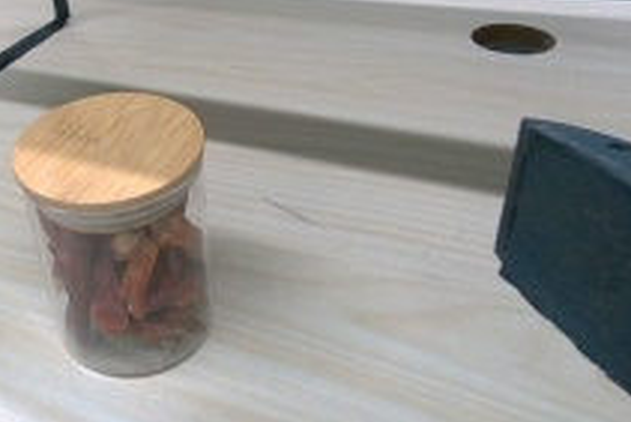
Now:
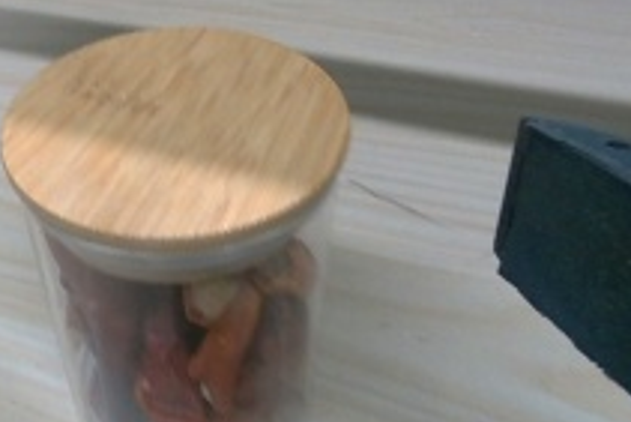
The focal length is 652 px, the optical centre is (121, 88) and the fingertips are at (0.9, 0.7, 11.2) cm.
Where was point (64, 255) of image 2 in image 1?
[47, 224]
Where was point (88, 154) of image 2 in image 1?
[58, 164]
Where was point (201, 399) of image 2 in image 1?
[127, 312]
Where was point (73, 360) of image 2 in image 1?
[57, 301]
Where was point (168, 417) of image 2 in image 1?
[109, 323]
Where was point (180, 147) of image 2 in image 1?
[108, 160]
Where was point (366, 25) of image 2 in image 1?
[300, 84]
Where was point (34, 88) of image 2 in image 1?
[32, 129]
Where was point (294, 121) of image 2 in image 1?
[173, 146]
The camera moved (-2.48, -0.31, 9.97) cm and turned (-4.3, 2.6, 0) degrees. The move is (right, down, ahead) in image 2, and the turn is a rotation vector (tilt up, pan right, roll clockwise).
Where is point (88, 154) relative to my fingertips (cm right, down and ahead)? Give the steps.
In image 1: (58, 164)
Lens distortion: small
Corrected for the turn = (58, 164) rotated by (4.3, -2.6, 0) degrees = (28, 115)
Parallax in x = 28 - 88 = -60 px
Pixels from centre = 28 - 121 = -93 px
Depth = (focal length * move right - pixels from centre * move ahead) / parallax = (652 * (-2.48) - (-93) * 9.97) / (-60) = (-1616.96 - (-927.21)) / (-60) = -689.75 / (-60) = 11.5 cm
Right of the camera = (x - centre x) * depth / focal length = (88 - 121) * 11.5 / 652 = -0.6 cm
Down from the camera = (y - centre y) * depth / focal length = (154 - 88) * 11.5 / 652 = 1.2 cm
From the fingertips = (right, down, depth) - fingertips = (-0.6, 1.2, 11.5) - (0.9, 0.7, 11.2) = (-1.5, 0.5, 0.3) cm
Between the fingers? yes
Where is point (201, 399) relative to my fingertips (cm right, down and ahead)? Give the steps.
In image 1: (127, 312)
Lens distortion: small
Corrected for the turn = (127, 312) rotated by (4.3, -2.6, 0) degrees = (98, 259)
Parallax in y = 259 - 399 = -140 px
Pixels from centre = 259 - 88 = 171 px
Depth = (focal length * move down - pixels from centre * move ahead) / parallax = (652 * (-0.31) - 171 * 9.97) / (-140) = (-202.12 - 1704.87) / (-140) = -1906.99 / (-140) = 13.6 cm
Right of the camera = (x - centre x) * depth / focal length = (201 - 121) * 13.6 / 652 = 1.7 cm
Down from the camera = (y - centre y) * depth / focal length = (399 - 88) * 13.6 / 652 = 6.5 cm
From the fingertips = (right, down, depth) - fingertips = (1.7, 6.5, 13.6) - (0.9, 0.7, 11.2) = (0.8, 5.8, 2.4) cm
Between the fingers? no
